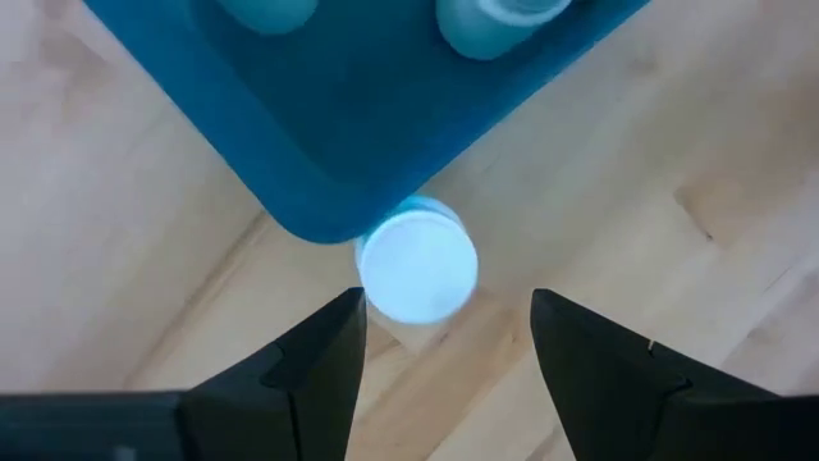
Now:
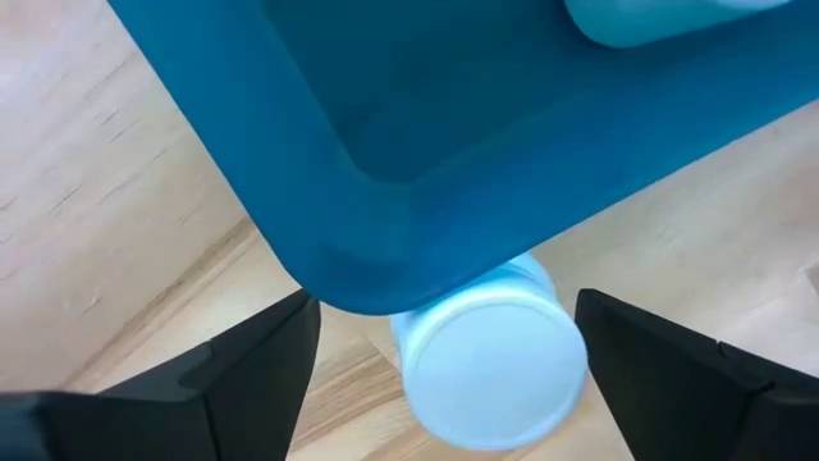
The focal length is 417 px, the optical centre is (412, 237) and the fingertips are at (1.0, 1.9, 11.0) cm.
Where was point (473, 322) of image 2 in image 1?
[398, 235]
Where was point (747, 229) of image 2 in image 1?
[618, 169]
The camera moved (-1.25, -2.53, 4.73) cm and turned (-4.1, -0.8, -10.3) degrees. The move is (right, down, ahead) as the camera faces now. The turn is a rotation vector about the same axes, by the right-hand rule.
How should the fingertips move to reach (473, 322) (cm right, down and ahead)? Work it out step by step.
In image 1: (398, 235)
Lens distortion: small
With the camera's turn undone = (398, 235) rotated by (4.1, 0.8, 10.3) degrees = (407, 203)
Parallax in y = 203 − 322 = -119 px
Pixels from centre = 203 − 237 = -34 px
Depth = (focal length × move down − pixels from centre × move ahead) / parallax = (417 × (-2.53) − (-34) × 4.73) / (-119) = (-1055.01 − (-160.82)) / (-119) = -894.19 / (-119) = 7.5 cm
Right of the camera = (x − centre x) × depth / focal length = (473 − 412) × 7.5 / 417 = 1.1 cm
Down from the camera = (y − centre y) × depth / focal length = (322 − 237) × 7.5 / 417 = 1.5 cm
Offset = (right, down, depth) − fingertips = (1.1, 1.5, 7.5) − (1.0, 1.9, 11.0) = (0.1, -0.4, -3.5) cm
Between the fingers? maybe
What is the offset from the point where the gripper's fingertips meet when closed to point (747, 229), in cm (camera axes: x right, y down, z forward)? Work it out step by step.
In image 1: (618, 169)
Lens distortion: small
With the camera's turn undone = (618, 169) rotated by (4.1, 0.8, 10.3) degrees = (639, 177)
Parallax in x = 639 − 747 = -108 px
Pixels from centre = 639 − 412 = 227 px
Depth = (focal length × move right − pixels from centre × move ahead) / parallax = (417 × (-1.25) − 227 × 4.73) / (-108) = (-521.25 − 1073.71) / (-108) = -1594.96 / (-108) = 14.8 cm
Right of the camera ≈ 12.1 cm
Down from the camera ≈ -0.3 cm
Offset = (right, down, depth) − fingertips = (12.1, -0.3, 14.8) − (1.0, 1.9, 11.0) = (11.1, -2.2, 3.8) cm
Between the fingers? no
